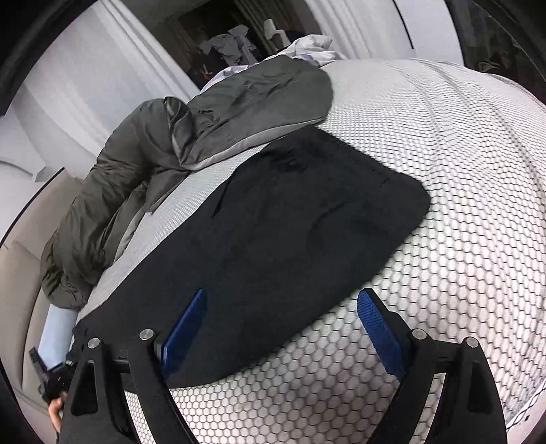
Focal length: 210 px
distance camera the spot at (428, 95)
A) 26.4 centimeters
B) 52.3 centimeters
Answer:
A
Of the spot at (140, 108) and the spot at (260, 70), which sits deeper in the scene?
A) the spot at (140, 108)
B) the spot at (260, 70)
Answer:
B
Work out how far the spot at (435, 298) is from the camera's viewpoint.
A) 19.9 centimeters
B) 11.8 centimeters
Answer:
B
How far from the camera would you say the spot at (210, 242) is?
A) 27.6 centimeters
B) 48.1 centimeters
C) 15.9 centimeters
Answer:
A
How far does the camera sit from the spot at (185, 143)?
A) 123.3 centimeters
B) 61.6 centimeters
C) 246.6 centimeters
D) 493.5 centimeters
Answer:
B
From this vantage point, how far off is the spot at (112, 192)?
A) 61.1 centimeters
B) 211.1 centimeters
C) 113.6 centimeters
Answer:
A
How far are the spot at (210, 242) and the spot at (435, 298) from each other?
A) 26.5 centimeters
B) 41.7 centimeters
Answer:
A
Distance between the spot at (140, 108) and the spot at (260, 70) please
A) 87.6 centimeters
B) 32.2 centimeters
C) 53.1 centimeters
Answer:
C
